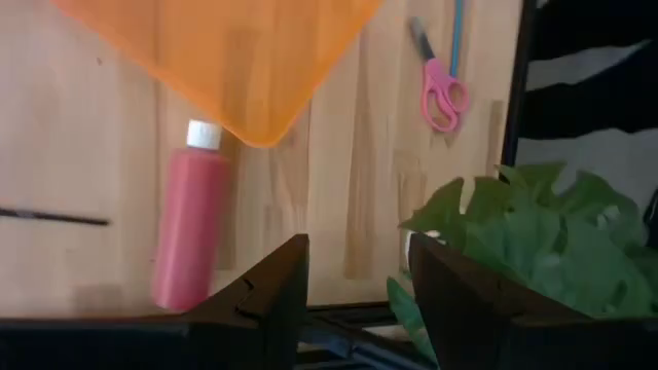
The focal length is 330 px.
The photo places the spot at <629, 211> at a depth of twenty-two centimetres.
Measured from the camera, the spot at <307, 188> is thirty-four centimetres away.
Measured from the camera, the closer of the spot at <449, 315> and the spot at <460, 130> is the spot at <449, 315>.
Of the spot at <67, 87> and the spot at <391, 211>, the more remote from the camera is the spot at <391, 211>.
